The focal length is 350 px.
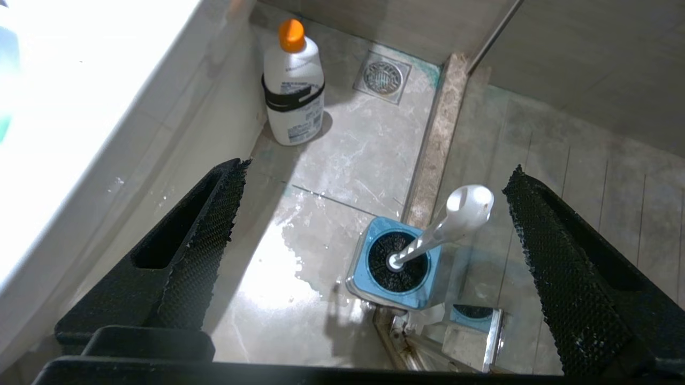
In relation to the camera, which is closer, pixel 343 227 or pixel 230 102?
pixel 230 102

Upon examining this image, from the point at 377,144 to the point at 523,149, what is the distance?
11.69 inches

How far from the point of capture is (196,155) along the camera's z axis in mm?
432

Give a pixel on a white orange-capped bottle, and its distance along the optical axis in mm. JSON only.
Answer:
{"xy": [294, 85], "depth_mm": 468}

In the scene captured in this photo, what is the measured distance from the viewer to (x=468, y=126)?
649 millimetres

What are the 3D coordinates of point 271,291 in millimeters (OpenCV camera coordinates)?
(-122, 170, 580)

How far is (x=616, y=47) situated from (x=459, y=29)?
252mm

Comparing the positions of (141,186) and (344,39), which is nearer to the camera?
(141,186)

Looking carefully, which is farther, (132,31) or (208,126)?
(208,126)

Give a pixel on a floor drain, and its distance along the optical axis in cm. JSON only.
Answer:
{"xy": [382, 78], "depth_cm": 71.6}

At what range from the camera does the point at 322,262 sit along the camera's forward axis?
60.3 centimetres

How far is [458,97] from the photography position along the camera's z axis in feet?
2.19

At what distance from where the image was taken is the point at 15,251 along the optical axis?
187 millimetres

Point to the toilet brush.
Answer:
(465, 208)

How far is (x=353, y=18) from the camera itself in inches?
27.32

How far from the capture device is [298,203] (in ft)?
2.06

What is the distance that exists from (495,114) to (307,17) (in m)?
0.45

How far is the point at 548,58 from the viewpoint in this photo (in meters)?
0.61

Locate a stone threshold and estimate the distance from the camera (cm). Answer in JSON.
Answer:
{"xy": [436, 133], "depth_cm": 64.2}

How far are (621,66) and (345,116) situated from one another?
0.49 m

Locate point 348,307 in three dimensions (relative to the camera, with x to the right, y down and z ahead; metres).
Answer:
(0.008, 0.203, 0.599)
